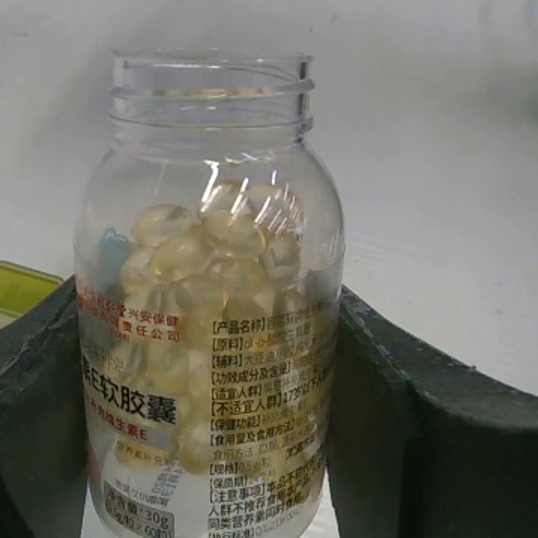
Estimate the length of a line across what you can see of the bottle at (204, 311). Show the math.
True size ~ 4.7 cm
Edges: (78, 311), (337, 311)
Size in the image = 337 - 78 = 259 px
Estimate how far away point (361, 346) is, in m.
0.098
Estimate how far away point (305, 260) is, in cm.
9.9
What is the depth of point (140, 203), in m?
0.097
